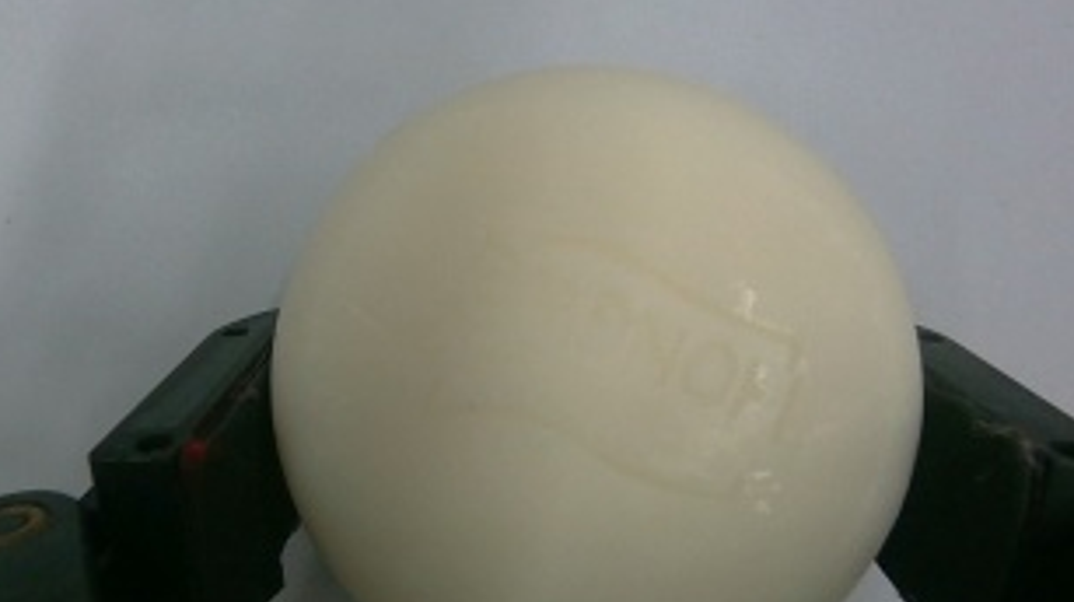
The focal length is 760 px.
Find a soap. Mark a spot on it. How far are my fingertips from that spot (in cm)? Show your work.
Where the fingertips would meet: pixel (565, 386), depth ≈ 11.4 cm
Soap: pixel (599, 383), depth ≈ 6.3 cm
Forward = object depth − fingertip depth = 6.3 − 11.4 = -5.1 cm
Right of the fingertips ≈ -0.1 cm
Down from the fingertips ≈ -0.4 cm
Distance = √(forward² + right² + down²) = √((-5.1)² + (-0.1)² + (-0.4)²) = 5.1 cm
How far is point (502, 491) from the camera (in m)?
0.065
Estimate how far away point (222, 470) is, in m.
0.071
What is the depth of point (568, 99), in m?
0.069
